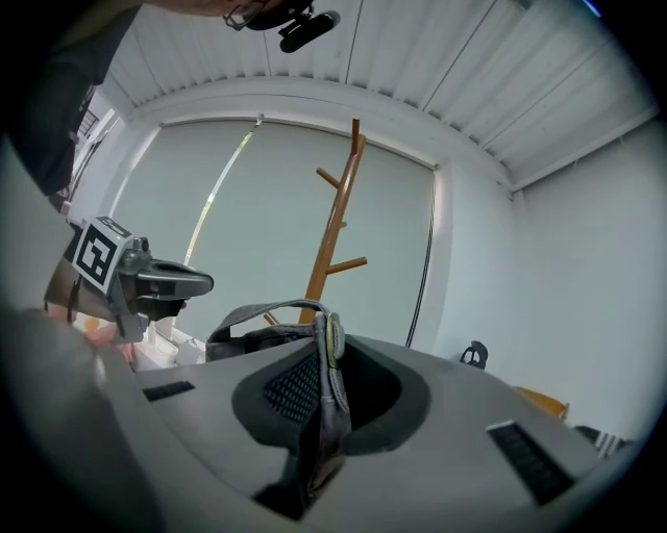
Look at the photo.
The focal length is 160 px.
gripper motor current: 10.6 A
Which has more distance from the camera: the surface at (x=427, y=206) or the surface at (x=230, y=218)? Use a full sentence. From the camera's viewpoint, the farther of the surface at (x=230, y=218) and the surface at (x=427, y=206) is the surface at (x=427, y=206).
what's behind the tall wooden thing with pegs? a big window covered with pale blinds is behind it.
Estimate how far from the lens the surface at (x=435, y=231) is. Use a full sentence. The distance from the camera to the surface at (x=435, y=231) is 123.3 cm.
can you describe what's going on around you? i'm looking up at a white room with a ribbed ceiling and a large window with its blinds down. there's a grey fabric strap or cap-like item in front of me and a peg stand behind it. on the left there's a handheld device with a black and white square marker on it, and part of a person is at the top.
Report the depth value at the surface at (x=254, y=252). Use a full sentence. The range from the camera to the surface at (x=254, y=252) is 106.8 cm.
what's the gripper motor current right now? the gripper motor current is 10.6 A.
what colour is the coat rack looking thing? orangey brown
In this picture, how far from the camera is the stand near (x=337, y=229)? Use a full sentence. The picture puts the stand near (x=337, y=229) at a depth of 35.5 cm.
